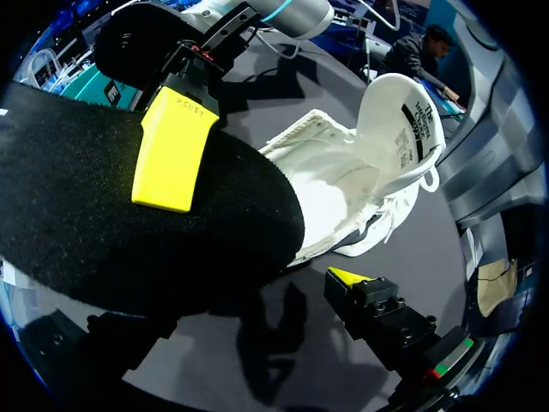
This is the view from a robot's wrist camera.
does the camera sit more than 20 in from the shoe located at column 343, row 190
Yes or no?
No.

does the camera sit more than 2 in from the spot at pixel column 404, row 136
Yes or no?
Yes.

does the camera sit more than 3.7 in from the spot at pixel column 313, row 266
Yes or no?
Yes.

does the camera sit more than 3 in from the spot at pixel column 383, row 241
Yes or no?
Yes.

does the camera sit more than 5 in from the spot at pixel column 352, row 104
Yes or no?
Yes.

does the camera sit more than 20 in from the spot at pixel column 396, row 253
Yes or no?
No.

